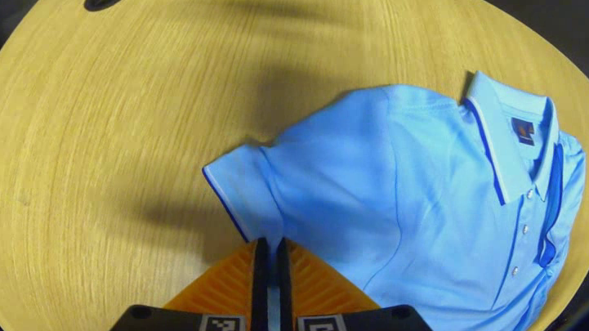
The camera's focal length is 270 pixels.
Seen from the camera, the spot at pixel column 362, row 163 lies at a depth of 15.6 cm.
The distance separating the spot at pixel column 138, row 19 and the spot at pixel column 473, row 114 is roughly 29.6 cm.
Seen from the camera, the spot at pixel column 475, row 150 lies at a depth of 17.1 cm.
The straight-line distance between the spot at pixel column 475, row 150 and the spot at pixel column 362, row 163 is 10.4 cm.
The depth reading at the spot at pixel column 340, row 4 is 17.8 cm.
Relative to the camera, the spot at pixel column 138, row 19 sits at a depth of 15.3 cm.
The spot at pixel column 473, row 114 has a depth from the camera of 18.0 cm.
